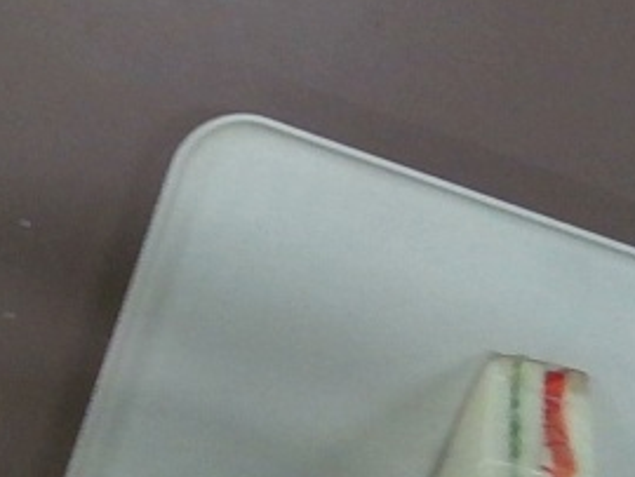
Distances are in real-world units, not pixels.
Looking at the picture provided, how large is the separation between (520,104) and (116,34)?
7.39 inches

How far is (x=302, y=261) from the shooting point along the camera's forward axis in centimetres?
43.0

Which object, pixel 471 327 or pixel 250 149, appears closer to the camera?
pixel 250 149

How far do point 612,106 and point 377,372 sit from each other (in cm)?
16.4

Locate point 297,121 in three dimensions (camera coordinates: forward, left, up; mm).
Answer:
(421, 10, 54)

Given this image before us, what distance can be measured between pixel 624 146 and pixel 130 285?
9.36 inches

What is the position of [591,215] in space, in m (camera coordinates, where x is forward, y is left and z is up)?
(0.444, -0.126, 0.011)

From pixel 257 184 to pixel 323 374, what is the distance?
97 mm

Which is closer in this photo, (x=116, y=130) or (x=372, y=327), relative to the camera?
(x=116, y=130)

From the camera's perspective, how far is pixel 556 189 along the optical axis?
0.440 metres

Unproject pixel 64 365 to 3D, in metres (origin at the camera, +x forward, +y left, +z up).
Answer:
(0.428, 0.122, -0.061)

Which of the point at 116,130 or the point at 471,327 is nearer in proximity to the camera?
the point at 116,130

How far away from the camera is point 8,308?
42.0 cm

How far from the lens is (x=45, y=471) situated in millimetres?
435

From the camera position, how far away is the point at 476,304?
44.3 centimetres

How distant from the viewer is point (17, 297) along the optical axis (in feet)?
1.377

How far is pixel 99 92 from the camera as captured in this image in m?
0.408

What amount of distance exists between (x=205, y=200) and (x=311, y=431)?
12.3 centimetres

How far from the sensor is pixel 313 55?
1.368 feet

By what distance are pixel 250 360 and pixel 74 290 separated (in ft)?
0.296

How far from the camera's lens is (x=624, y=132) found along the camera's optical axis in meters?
0.439
